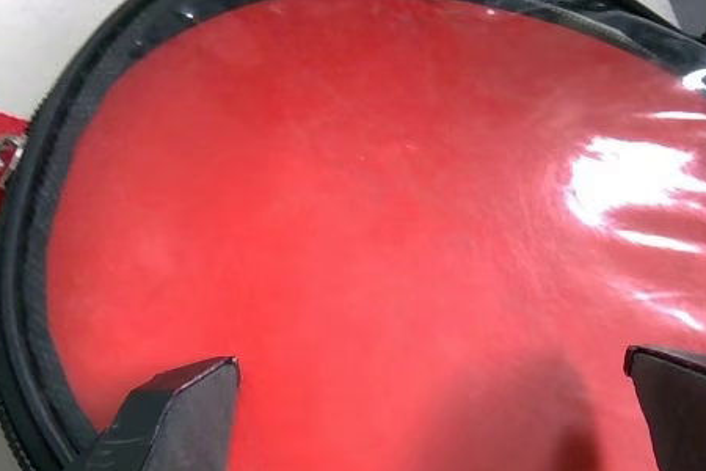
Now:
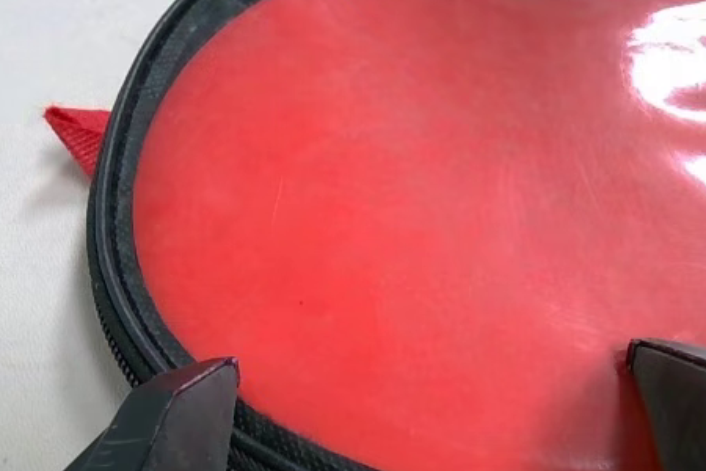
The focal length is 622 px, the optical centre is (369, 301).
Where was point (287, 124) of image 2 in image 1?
[227, 184]
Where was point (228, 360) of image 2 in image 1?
on the gripper
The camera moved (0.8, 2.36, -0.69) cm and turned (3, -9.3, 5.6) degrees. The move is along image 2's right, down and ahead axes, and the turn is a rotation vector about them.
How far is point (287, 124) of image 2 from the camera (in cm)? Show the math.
Same point in image 1: (227, 184)
Lens distortion: small
Corrected for the turn = (227, 184) rotated by (-3, 9.3, -5.6) degrees = (322, 229)
Shift in y = 229 - 124 = 105 px
Pixels from centre = 229 - 301 = -72 px
Depth = (focal length · move down - pixels from centre · move ahead) / shift = (622 · 2.36 - (-72) · (-0.69)) / 105 = (1467.92 - 49.68) / 105 = 1418.24 / 105 = 13.5 cm
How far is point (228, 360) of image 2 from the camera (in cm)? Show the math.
Same point in image 1: it moves with the camera, so can't triangulate
Depth ≈ 9.3 cm
